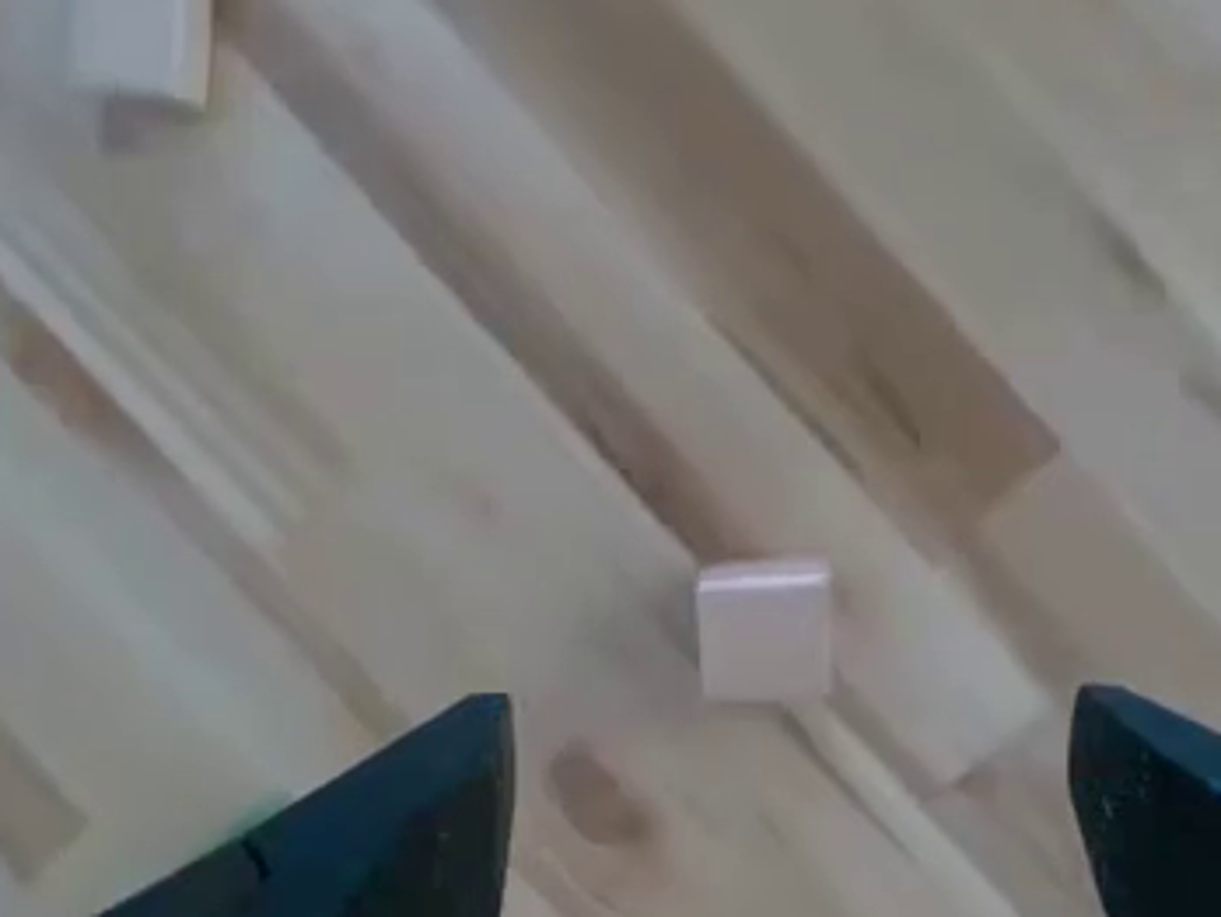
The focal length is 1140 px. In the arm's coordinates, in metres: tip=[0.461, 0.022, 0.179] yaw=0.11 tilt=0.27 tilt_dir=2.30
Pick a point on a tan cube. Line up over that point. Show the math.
Tan cube: at (760, 631)
Spot straight below the gripper: (854, 513)
Error right in the picture: about -0.021 m
Error up in the picture: about -0.025 m
Picture right, in the arm's axes = (cos(yaw), sin(yaw)) = (cos(0.11), sin(0.11)) = (0.994, 0.110)
Picture up, in the arm's axes = (-sin(yaw), cos(yaw)) = (-0.110, 0.994)
Move = error right * picture right + error up * picture up = -0.021 * (0.994, 0.110) + (-0.025) * (-0.110, 0.994) = (-0.018, -0.027) m
Target = tip + move = (0.461, 0.022) + (-0.018, -0.027) = (0.443, -0.005) m
Length of the move = sqrt((-0.018)^2 + (-0.027)^2) = 0.032 m
Lined up before moving (within 0.02 m)? 0.032 >= 0.02, so no
